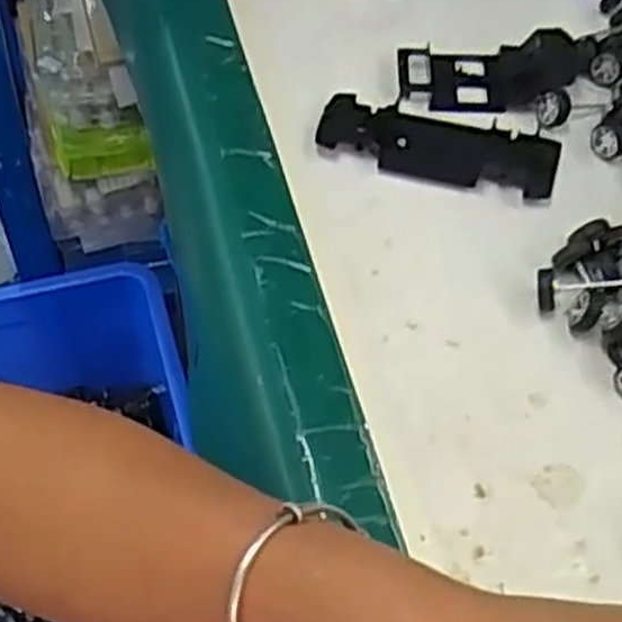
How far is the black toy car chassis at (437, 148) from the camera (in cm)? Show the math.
Endpoints: (318, 124), (556, 176)
Actual size ≈ 13.1 cm
Size in pixels = √((556 - 318)² + (176 - 124)²) = 244 px
Focal length ≈ 900 px
Distance = focal length × actual size / size in pixels = 900 × 13.1 / 244 = 48.3 cm
